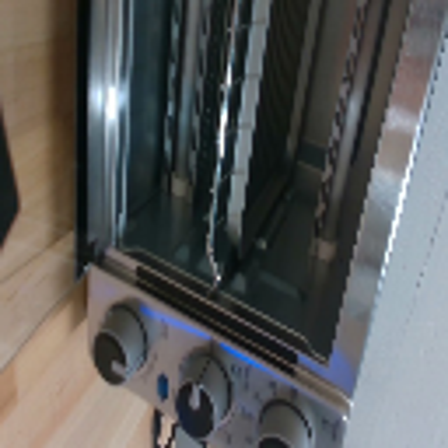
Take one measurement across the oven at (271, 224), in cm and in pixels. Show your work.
Real size ≈ 21.3 cm
Endpoints: (78, 224), (397, 224)
Size in pixels = 397 − 78 = 319 px
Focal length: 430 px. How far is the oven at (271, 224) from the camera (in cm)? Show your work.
Distance from the camera = focal length × real size ÷ size in pixels = 430 × 21.3 ÷ 319 = 28.7 cm
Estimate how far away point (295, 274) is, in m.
0.347
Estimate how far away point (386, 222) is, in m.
0.249
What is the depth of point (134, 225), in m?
0.350
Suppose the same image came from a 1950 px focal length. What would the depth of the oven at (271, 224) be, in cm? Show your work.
Distance from the camera = focal length × real size ÷ size in pixels = 1950 × 21.3 ÷ 319 = 130.2 cm
